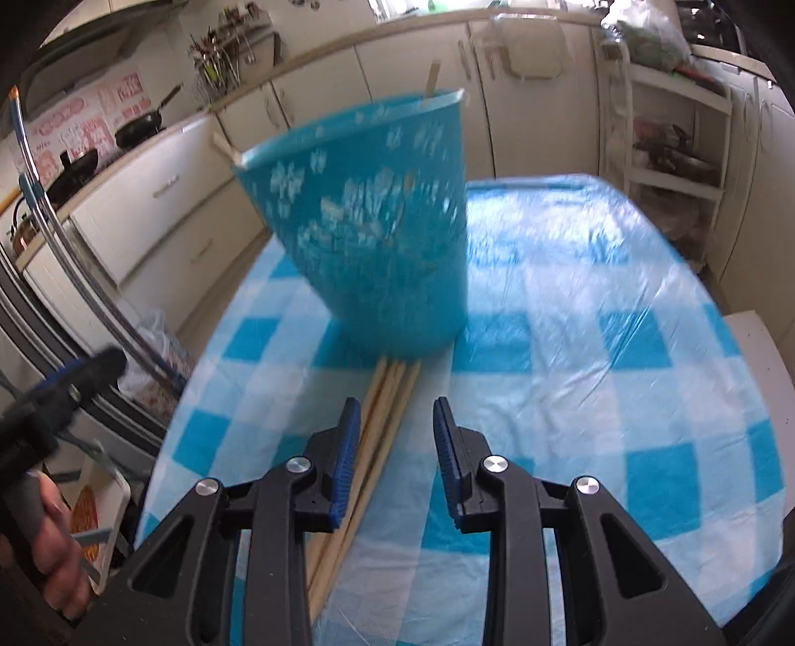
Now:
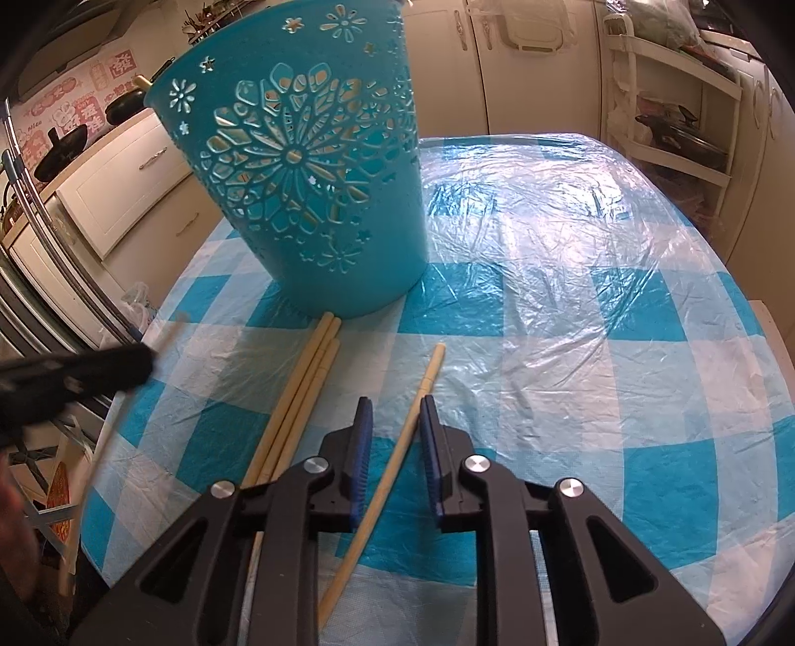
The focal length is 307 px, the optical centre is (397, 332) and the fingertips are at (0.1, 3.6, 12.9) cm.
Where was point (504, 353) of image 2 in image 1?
[534, 387]
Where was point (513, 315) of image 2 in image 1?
[539, 356]
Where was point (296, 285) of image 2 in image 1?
[359, 332]
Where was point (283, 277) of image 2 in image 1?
[347, 324]
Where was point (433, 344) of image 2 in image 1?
[480, 382]
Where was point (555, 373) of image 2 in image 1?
[573, 399]
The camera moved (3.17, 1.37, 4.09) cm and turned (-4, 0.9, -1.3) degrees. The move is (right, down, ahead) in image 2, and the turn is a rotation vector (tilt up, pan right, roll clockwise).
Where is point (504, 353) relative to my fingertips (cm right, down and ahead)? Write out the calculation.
Match in image 1: (534, 387)
Lens distortion: too large to triangulate
Depth by eye ≈ 13.9 cm
Right of the camera ≈ 5.1 cm
Down from the camera ≈ 1.0 cm
Offset = (right, down, depth) - fingertips = (5.1, 1.0, 13.9) - (0.1, 3.6, 12.9) = (5.0, -2.6, 1.0) cm
Between the fingers? no
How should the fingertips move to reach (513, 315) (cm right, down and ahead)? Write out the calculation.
Match in image 1: (539, 356)
Lens distortion: too large to triangulate
Depth by eye ≈ 15.1 cm
Right of the camera ≈ 6.0 cm
Down from the camera ≈ -0.9 cm
Offset = (right, down, depth) - fingertips = (6.0, -0.9, 15.1) - (0.1, 3.6, 12.9) = (5.9, -4.5, 2.2) cm
Between the fingers? no
